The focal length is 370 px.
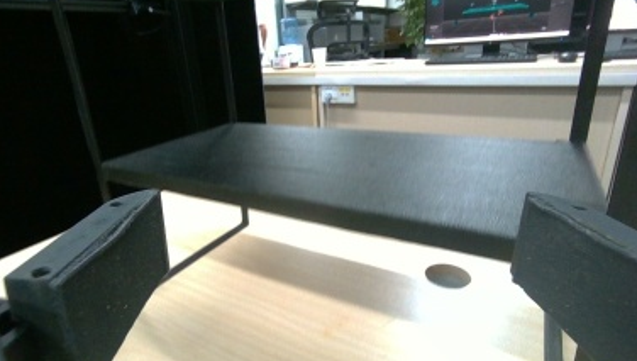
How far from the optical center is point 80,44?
1.058 m

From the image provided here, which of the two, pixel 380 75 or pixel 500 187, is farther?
pixel 380 75

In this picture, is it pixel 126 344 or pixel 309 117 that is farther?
pixel 309 117

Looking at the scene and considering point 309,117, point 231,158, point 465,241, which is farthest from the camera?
point 309,117

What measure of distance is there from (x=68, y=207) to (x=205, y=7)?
79.1 cm

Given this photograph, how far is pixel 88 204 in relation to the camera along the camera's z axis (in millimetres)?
1146

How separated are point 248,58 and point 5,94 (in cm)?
73.0

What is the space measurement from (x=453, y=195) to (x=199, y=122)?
1300mm

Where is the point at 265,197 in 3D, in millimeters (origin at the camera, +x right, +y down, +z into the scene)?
(-33, 10, 225)

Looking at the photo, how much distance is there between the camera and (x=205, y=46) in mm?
1302

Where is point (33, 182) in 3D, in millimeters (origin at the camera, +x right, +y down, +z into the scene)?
(-805, 5, 997)

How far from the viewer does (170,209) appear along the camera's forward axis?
0.593 metres

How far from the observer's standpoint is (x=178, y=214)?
22.57 inches

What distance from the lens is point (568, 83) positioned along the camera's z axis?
1.133 meters

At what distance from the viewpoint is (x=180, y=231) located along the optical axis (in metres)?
0.520

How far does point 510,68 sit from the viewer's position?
4.039 feet

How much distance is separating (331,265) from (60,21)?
347 mm

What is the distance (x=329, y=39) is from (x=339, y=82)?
3.733 feet

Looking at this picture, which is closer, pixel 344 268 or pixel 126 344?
pixel 126 344

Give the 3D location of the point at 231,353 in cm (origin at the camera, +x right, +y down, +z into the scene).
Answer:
(-7.4, 14.7, 30.9)

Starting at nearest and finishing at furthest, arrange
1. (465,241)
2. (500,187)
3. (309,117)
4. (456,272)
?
(465,241), (500,187), (456,272), (309,117)

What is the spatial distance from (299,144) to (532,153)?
181 millimetres

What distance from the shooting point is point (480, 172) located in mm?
242
